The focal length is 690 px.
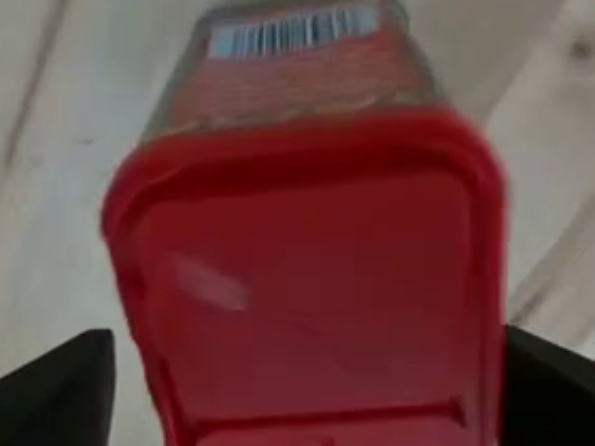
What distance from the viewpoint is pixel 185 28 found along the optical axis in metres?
0.148

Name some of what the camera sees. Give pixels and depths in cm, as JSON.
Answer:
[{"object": "red-lidded container", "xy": [307, 283], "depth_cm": 8.2}]

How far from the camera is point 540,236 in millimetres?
171

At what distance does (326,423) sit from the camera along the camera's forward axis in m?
0.093

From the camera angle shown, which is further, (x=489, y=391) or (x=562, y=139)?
(x=562, y=139)

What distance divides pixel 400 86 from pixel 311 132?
0.015m

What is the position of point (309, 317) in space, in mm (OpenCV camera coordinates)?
(1, 12, 85)

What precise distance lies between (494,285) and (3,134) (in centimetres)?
12.4

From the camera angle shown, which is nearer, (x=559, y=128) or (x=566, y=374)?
(x=566, y=374)

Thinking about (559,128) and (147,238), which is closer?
(147,238)

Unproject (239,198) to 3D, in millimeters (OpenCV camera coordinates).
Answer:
(-7, -3, 78)

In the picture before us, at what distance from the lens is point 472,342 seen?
8.7cm

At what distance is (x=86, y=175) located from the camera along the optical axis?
0.539ft

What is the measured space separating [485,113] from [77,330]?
0.391ft

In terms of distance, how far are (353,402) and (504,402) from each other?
0.076ft

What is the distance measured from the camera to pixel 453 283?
8.3cm

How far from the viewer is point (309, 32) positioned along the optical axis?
0.399 feet

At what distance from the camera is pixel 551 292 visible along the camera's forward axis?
0.178 meters
